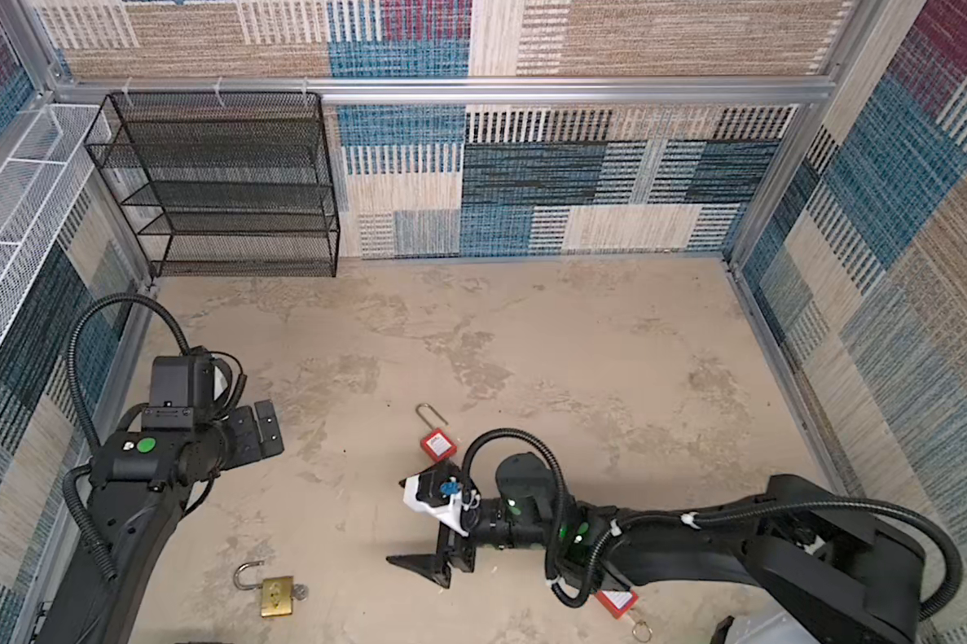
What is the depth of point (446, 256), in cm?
127.7
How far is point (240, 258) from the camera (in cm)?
124.5
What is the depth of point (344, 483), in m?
0.941
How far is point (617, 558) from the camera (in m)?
0.611
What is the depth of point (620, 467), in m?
0.955
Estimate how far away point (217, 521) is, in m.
0.899
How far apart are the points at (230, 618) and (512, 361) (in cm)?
58.7
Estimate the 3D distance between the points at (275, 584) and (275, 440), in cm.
23.6
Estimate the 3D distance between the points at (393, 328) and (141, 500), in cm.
67.3
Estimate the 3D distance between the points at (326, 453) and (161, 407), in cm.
41.4
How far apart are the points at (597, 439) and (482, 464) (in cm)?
19.6
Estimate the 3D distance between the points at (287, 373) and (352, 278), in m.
0.255
